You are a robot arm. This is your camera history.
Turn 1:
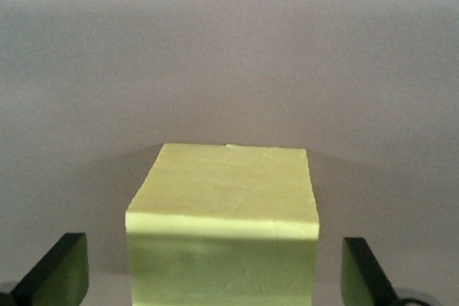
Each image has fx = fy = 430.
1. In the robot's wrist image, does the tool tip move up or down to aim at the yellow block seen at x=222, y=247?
up
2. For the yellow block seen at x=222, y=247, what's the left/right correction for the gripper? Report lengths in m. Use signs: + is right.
0.004
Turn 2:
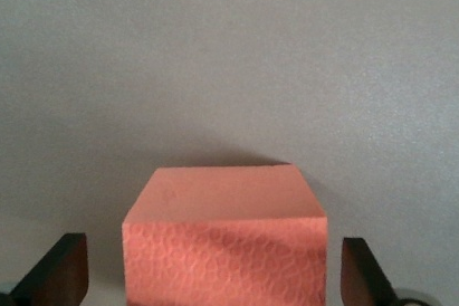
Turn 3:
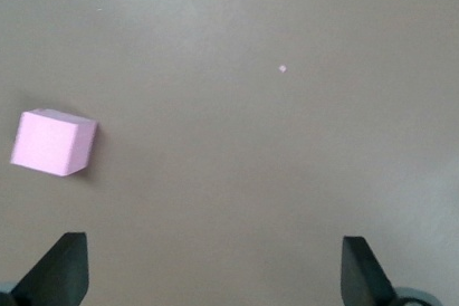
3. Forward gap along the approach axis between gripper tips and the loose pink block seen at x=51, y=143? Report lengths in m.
0.309
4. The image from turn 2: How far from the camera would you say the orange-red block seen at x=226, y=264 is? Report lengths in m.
0.125
